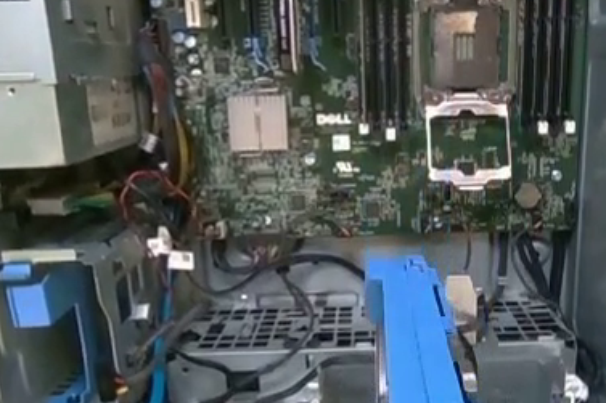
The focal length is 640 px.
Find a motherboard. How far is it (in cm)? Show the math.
Pixel: (372, 18)
Edge pixels: (166, 44), (585, 44)
Size in pixels = 585 − 166 = 419 px
Real size ≈ 31.6 cm
Depth = focal length × real size / size in pixels = 640 × 31.6 / 419 = 48.3 cm
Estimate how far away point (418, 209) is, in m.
0.52
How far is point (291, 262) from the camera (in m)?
0.52
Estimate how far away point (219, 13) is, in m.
0.47
